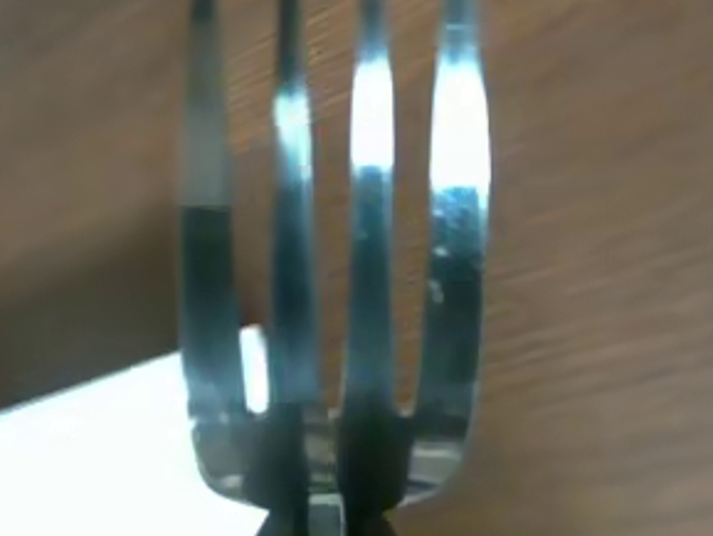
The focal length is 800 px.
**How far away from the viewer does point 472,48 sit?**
Somewhere near 22.3 centimetres.

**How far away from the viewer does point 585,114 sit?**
Somewhere near 21.5 centimetres.

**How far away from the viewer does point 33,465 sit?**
Somewhere near 31.8 centimetres.

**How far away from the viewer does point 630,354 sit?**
Somewhere near 22.5 centimetres.

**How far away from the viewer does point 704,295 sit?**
Somewhere near 21.5 centimetres.

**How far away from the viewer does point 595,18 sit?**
Somewhere near 20.9 centimetres.

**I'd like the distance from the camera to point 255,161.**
It's about 24.3 centimetres away.

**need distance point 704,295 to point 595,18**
I get 7.8 centimetres.

